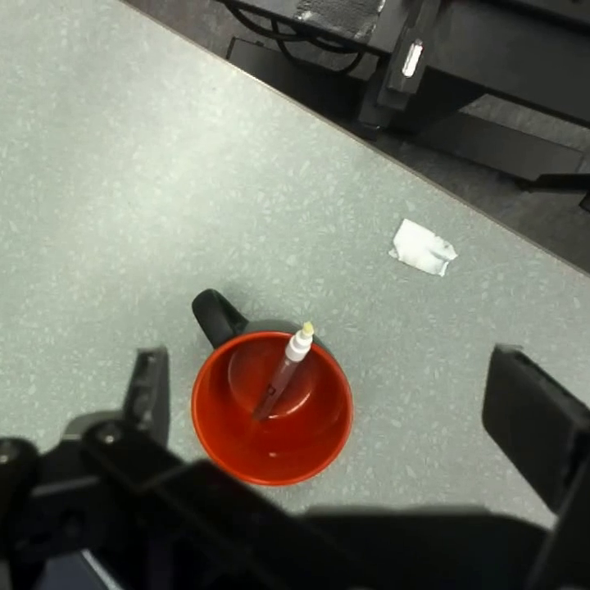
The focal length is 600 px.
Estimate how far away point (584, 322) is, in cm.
38.2
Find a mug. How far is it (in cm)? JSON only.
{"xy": [274, 459], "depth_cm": 36.5}
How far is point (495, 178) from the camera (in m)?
1.042
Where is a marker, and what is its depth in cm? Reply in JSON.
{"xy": [288, 367], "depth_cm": 33.0}
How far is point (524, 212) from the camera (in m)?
1.044
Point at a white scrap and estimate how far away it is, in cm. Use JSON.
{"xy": [424, 247], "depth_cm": 38.9}
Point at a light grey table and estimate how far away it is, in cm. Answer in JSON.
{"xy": [10, 206], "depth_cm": 42.9}
